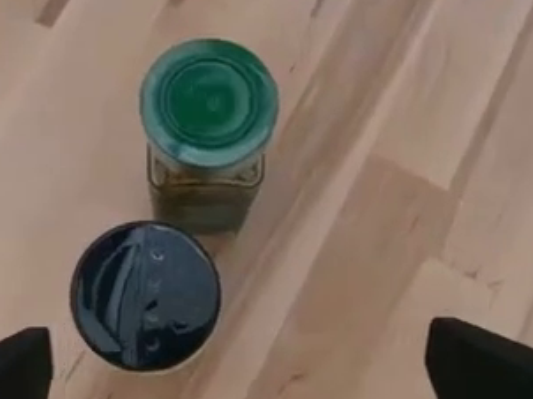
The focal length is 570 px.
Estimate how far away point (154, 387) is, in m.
0.27
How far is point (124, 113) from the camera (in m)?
0.30
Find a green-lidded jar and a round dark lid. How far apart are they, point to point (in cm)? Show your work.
Green-lidded jar: pixel (207, 94), depth ≈ 18.3 cm
Round dark lid: pixel (145, 278), depth ≈ 16.7 cm
Gap in the image plane ≈ 6.1 cm
Depth gap = 18.3 - 16.7 = 1.6 cm
Total distance = sqrt(gap in the image plane^2 + depth gap^2) = sqrt(6.1^2 + 1.6^2) = 6.3 cm
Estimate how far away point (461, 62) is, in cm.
30.2
